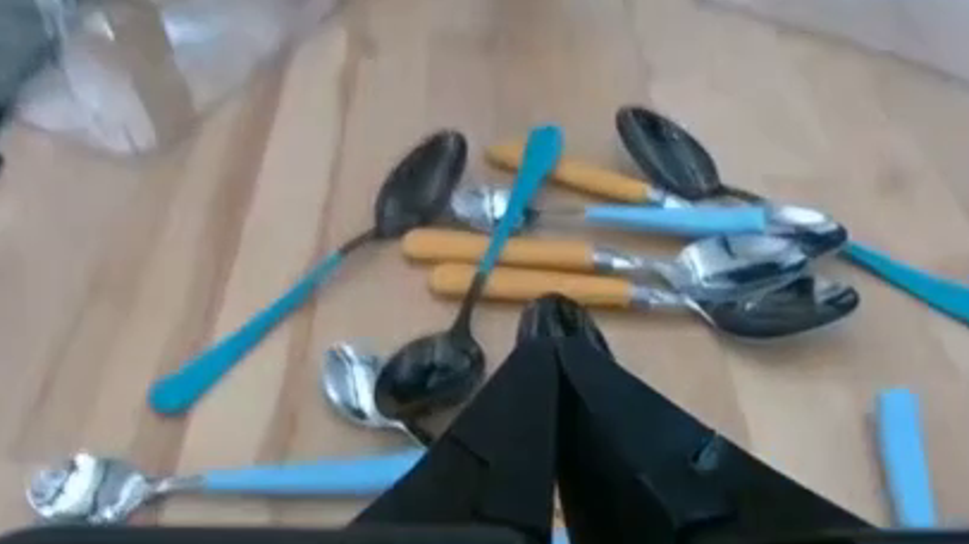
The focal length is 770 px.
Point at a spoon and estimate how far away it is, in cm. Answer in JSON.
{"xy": [418, 184], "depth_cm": 40.2}
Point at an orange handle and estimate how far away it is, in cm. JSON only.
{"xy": [514, 287], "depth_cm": 36.3}
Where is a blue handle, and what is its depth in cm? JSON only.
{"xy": [960, 301], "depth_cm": 34.3}
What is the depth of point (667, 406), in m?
0.08
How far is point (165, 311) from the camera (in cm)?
37.5
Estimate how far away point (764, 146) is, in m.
0.43
